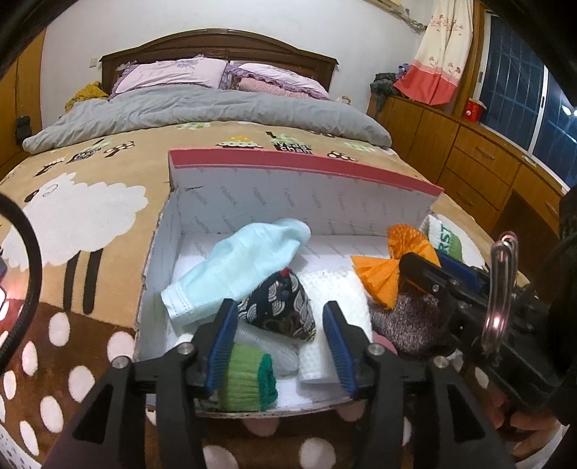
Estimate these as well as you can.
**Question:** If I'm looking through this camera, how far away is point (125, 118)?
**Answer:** ~578 millimetres

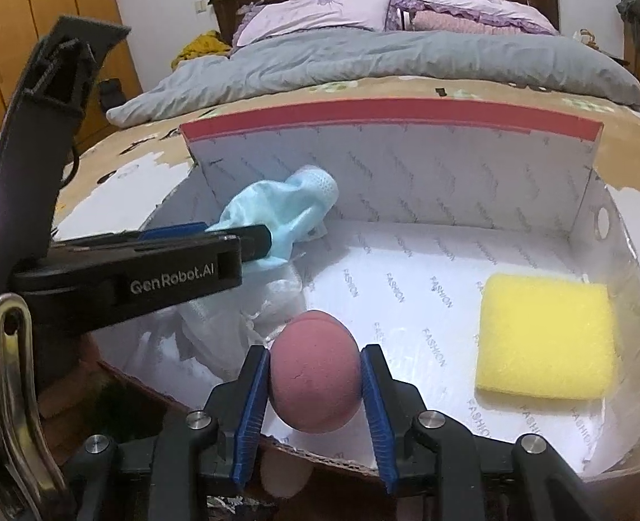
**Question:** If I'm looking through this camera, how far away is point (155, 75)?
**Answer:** ~2234 millimetres

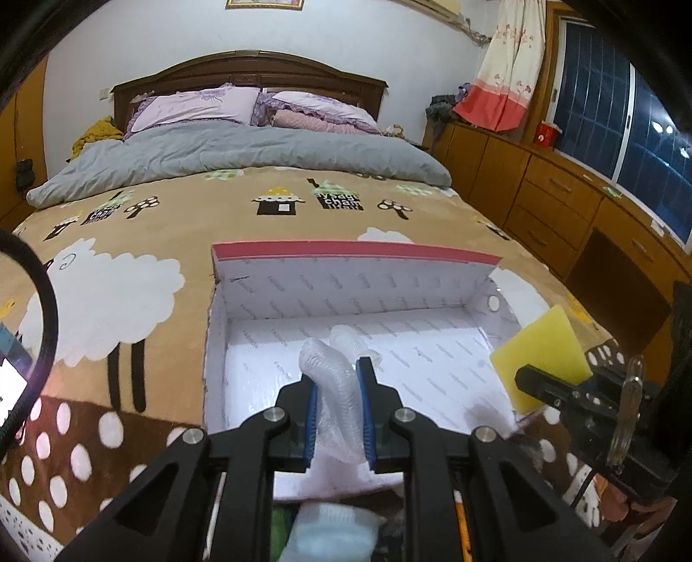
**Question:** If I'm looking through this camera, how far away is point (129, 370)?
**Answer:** ~176 millimetres

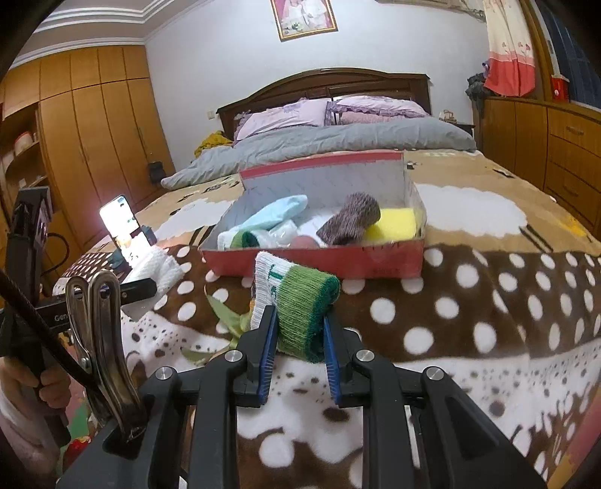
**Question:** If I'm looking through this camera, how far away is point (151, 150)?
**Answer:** ~2106 millimetres

